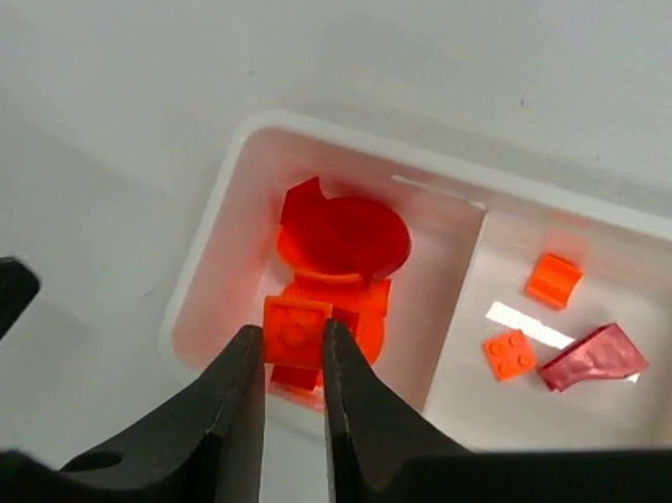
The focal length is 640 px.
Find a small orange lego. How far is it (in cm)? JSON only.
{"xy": [510, 354], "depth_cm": 24.6}
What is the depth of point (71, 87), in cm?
30.2
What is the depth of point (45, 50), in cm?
30.8
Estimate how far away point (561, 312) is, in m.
0.248
